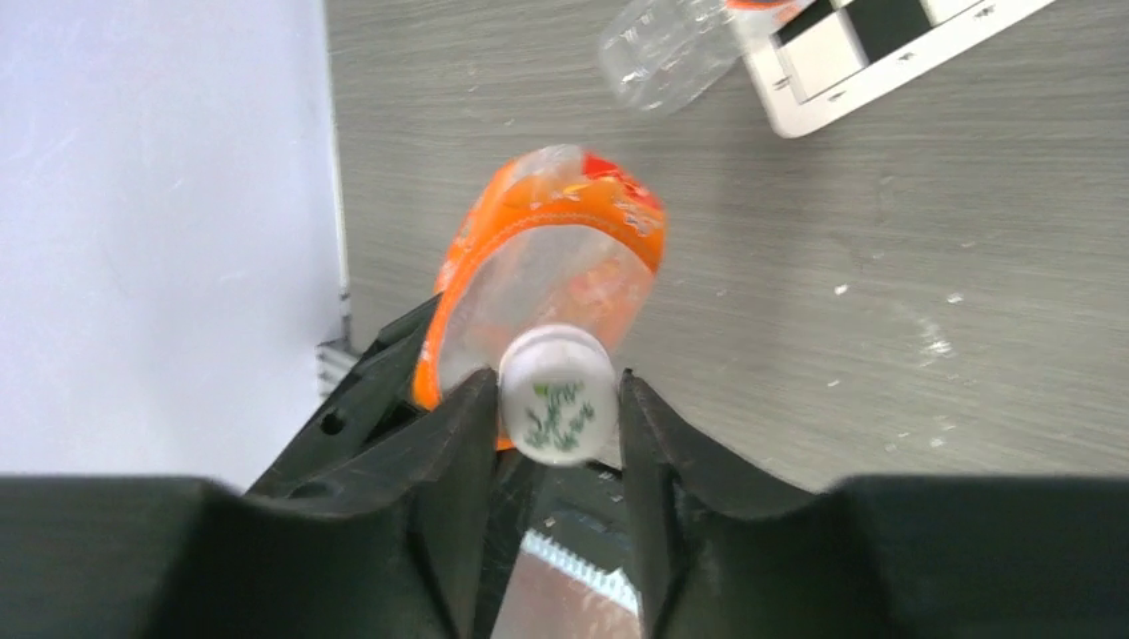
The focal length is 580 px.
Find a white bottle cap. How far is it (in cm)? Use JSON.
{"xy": [558, 398], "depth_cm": 13.6}
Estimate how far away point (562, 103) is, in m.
0.46
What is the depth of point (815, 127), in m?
0.35
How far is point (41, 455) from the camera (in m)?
0.58
